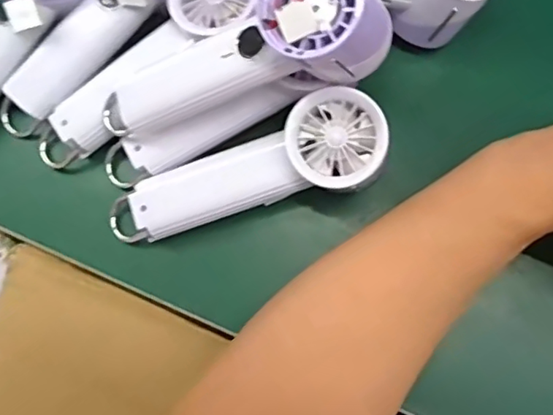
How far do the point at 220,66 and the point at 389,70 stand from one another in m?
0.13

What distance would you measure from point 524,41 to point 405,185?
15.0 centimetres

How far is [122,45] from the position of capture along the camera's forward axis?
404 millimetres

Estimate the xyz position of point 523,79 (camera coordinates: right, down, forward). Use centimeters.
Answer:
(19.0, -9.9, 40.0)

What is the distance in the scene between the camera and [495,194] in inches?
11.50

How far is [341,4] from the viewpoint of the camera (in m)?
0.29

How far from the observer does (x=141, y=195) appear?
1.252 feet

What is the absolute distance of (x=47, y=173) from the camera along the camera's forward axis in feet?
1.38

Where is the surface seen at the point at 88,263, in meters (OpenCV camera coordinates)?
(-0.127, 0.035, 0.410)

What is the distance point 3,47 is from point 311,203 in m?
0.24

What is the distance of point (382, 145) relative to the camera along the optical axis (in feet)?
1.09

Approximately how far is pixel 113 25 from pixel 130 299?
19.5cm

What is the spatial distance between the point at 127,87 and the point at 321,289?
0.585ft

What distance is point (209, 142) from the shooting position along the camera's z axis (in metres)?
0.39

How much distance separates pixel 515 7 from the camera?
1.339 feet

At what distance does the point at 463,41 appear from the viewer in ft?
1.35

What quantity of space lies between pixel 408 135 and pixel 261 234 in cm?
13.0

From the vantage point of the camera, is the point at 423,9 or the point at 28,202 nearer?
the point at 423,9

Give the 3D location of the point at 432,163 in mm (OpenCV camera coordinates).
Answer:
(118, -35, 405)

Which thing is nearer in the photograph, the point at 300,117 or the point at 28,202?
the point at 300,117
